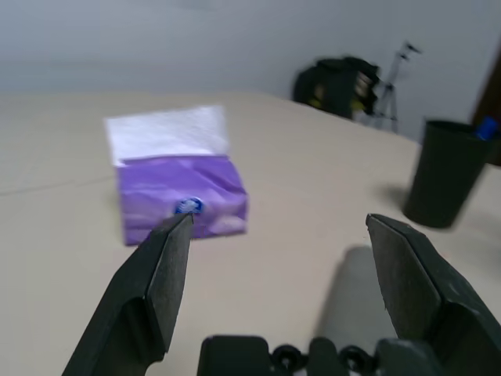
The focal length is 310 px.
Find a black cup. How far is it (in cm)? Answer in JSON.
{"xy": [452, 160], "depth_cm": 31.8}
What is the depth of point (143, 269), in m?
0.083
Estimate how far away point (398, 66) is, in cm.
205.2
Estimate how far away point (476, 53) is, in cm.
175.4
